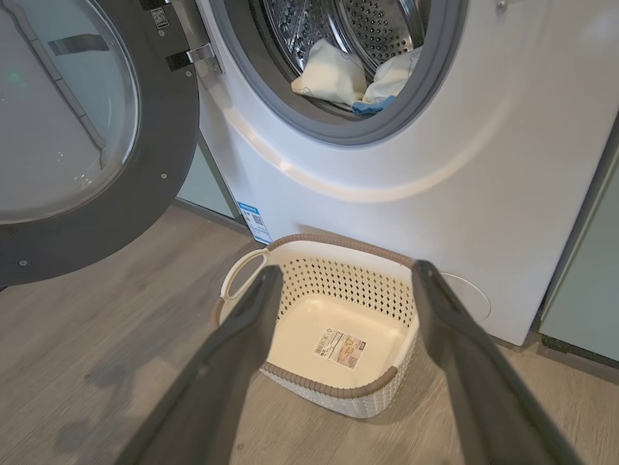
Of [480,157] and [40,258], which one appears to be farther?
[40,258]

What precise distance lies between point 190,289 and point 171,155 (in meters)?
0.399

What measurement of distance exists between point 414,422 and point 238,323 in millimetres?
466

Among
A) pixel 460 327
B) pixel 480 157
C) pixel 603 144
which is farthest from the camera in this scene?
pixel 480 157

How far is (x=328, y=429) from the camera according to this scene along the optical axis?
0.462m

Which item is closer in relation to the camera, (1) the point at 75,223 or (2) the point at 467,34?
(2) the point at 467,34

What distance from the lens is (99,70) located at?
43.3cm

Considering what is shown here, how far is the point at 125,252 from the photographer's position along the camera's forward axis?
98.3 cm

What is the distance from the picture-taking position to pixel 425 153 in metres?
0.355

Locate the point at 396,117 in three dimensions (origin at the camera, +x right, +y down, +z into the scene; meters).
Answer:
(0.100, -0.134, 0.356)

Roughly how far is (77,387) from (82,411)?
0.208 ft

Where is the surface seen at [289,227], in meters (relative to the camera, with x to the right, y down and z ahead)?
(-0.041, -0.010, 0.658)

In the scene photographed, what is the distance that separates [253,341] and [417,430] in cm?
46.1

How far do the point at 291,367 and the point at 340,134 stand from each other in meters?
0.390

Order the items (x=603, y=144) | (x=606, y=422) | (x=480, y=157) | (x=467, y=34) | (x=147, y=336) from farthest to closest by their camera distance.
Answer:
(x=147, y=336) → (x=606, y=422) → (x=480, y=157) → (x=467, y=34) → (x=603, y=144)

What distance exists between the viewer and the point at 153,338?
0.700m

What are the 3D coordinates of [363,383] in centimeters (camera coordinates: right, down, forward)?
(8.4, 23.7, 48.9)

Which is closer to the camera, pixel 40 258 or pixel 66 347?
pixel 40 258

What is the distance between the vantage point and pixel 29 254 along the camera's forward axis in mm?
424

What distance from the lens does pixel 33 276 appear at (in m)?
0.435

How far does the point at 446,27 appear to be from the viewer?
26.2 cm

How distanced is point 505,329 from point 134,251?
96.3cm

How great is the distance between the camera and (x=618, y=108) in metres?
0.204
